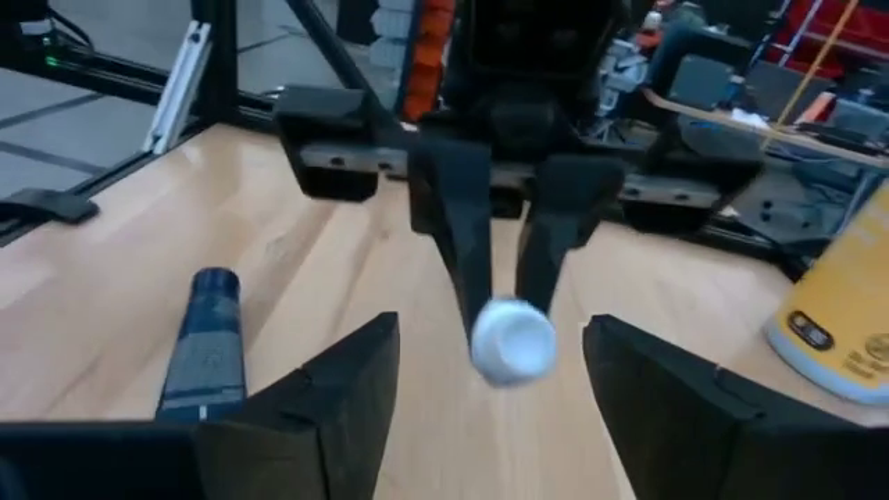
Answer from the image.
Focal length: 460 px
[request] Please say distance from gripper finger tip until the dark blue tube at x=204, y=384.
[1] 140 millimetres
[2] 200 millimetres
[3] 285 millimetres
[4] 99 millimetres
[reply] [2] 200 millimetres
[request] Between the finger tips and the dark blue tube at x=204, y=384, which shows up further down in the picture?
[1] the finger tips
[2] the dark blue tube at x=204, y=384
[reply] [2] the dark blue tube at x=204, y=384
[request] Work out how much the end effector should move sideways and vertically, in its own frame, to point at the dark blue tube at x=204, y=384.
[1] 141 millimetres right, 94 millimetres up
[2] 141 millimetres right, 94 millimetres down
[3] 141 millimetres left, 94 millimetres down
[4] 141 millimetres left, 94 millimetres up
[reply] [3] 141 millimetres left, 94 millimetres down
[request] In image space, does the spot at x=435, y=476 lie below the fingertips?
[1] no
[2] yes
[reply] [2] yes
